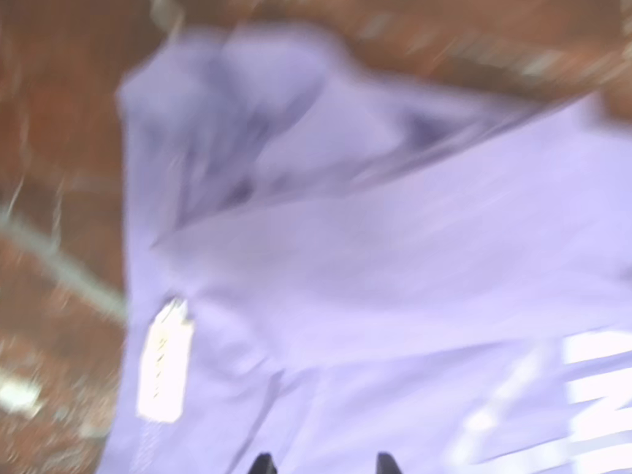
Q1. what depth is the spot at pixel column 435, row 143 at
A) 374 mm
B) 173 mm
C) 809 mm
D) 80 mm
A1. B

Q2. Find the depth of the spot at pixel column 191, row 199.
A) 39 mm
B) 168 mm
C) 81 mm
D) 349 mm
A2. B

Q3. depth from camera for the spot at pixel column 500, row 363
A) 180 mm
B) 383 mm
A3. A

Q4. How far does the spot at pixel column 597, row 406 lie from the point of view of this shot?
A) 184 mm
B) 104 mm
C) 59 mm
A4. A

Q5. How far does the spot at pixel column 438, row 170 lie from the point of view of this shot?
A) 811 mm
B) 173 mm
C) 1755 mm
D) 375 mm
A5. B

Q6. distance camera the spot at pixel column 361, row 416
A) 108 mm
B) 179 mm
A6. B

